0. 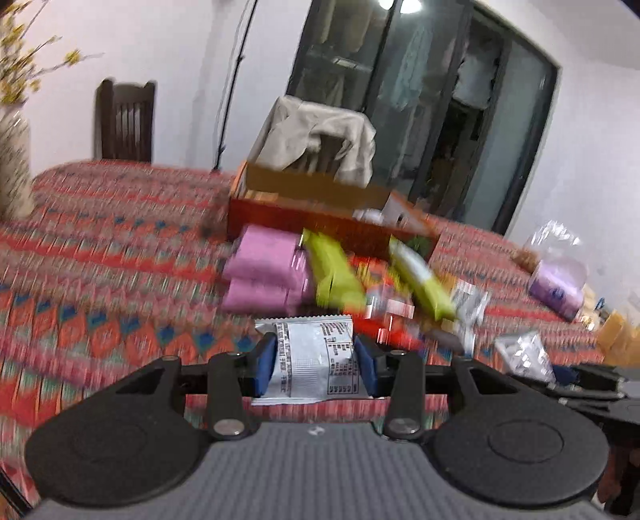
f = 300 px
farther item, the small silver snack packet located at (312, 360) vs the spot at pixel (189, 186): The spot at pixel (189, 186)
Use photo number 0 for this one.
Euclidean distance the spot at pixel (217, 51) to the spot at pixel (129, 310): 1.919 metres
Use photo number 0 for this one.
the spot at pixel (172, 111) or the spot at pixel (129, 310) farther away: The spot at pixel (172, 111)
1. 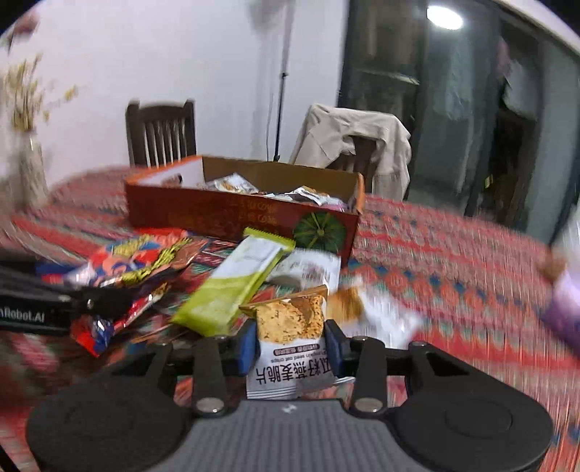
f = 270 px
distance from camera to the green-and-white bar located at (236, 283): 0.209 metres
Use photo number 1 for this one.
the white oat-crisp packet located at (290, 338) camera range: 0.128 metres
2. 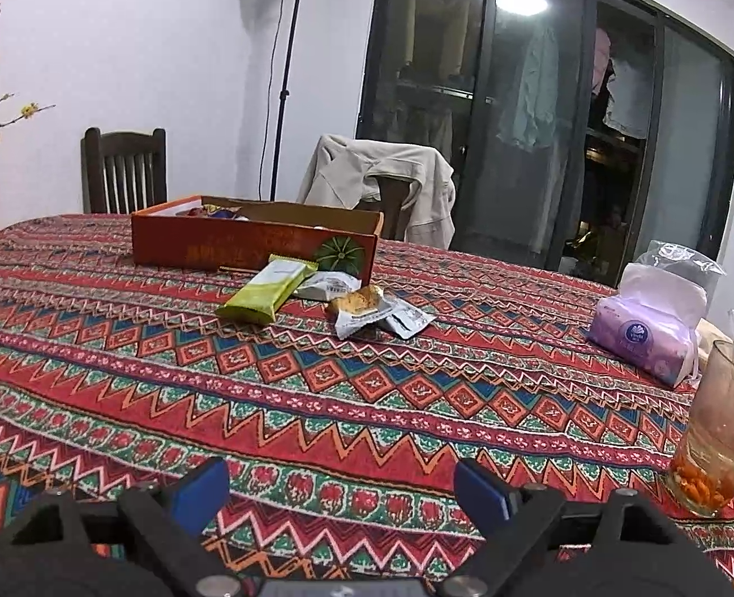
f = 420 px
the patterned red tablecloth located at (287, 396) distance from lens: 0.278 metres
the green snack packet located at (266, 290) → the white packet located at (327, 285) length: 0.088 metres
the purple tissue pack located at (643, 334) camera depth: 0.415 metres
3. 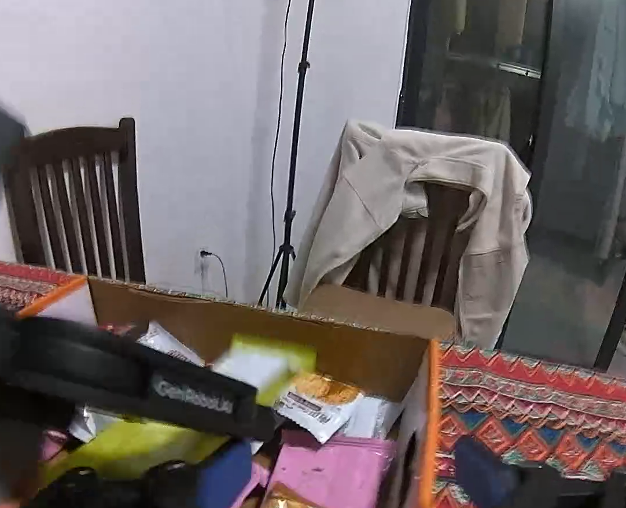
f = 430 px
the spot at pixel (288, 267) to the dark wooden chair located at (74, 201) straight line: 0.957 metres
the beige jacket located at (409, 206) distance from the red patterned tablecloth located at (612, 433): 0.808 metres
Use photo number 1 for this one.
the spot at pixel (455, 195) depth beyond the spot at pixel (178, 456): 1.979 metres
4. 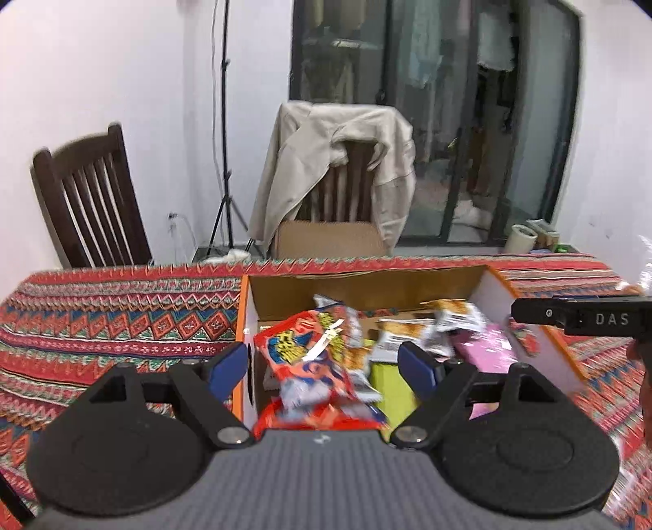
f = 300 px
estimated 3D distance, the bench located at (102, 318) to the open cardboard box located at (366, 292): 0.370 metres
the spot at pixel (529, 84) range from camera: 1.555 metres
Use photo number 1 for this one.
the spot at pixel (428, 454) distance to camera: 0.036 metres
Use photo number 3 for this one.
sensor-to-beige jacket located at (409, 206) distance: 1.054 metres
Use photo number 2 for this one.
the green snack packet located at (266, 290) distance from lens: 0.387 metres
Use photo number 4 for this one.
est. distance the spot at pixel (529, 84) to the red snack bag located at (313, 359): 2.499 metres
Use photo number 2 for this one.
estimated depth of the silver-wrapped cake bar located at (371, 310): 0.391 metres
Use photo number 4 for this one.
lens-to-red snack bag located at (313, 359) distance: 0.249 metres
